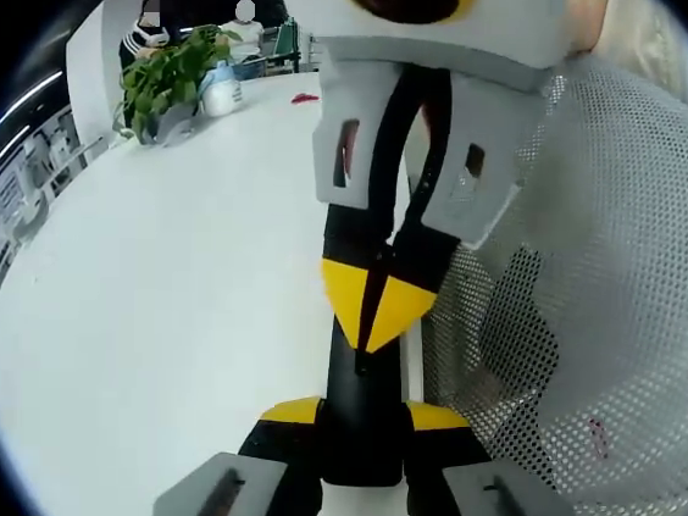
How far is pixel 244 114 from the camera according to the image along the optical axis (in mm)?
535

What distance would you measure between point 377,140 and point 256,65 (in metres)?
2.095

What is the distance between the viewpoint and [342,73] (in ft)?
0.255

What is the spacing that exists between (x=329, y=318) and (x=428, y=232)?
95mm

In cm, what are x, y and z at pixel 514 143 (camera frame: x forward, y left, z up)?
(6.4, -5.4, 3.9)

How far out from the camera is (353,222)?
3.89 inches

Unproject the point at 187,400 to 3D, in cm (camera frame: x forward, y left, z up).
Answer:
(12.0, 10.0, -8.6)

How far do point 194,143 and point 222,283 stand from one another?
0.410 m

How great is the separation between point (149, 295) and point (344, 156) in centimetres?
19.9

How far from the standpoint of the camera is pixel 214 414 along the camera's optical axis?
117 millimetres

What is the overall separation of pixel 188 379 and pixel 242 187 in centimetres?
21.7

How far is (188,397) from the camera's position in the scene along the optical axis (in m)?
0.122

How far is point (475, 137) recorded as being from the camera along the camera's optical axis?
6.9cm

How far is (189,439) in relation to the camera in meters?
0.103

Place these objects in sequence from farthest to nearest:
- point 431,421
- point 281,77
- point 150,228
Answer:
point 281,77 → point 150,228 → point 431,421

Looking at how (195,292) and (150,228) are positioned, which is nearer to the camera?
(195,292)

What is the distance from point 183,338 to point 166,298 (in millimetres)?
46

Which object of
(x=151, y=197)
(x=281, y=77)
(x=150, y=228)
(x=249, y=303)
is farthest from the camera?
(x=281, y=77)

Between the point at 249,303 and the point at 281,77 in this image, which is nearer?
the point at 249,303

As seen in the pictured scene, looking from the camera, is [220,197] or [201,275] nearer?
[201,275]

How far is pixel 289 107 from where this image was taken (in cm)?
53.8

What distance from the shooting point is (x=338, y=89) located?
3.20 inches

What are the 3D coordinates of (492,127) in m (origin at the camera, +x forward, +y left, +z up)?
(0.065, -0.047, 0.043)
